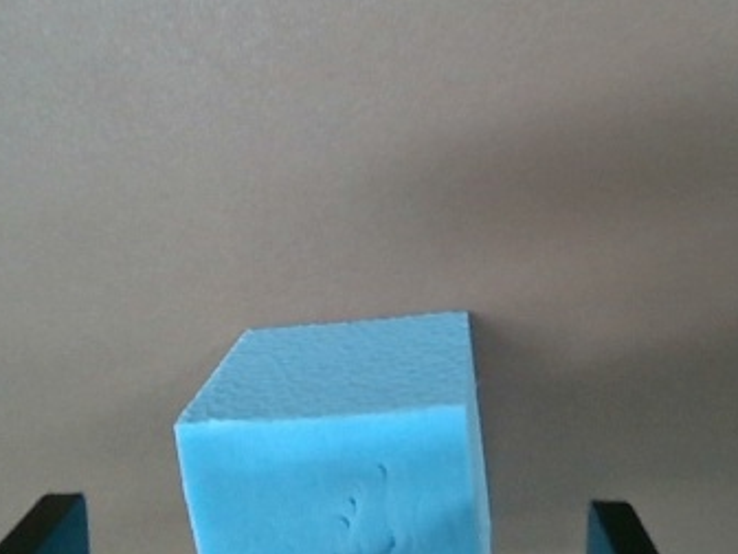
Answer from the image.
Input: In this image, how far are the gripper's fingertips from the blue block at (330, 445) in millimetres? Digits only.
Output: 14
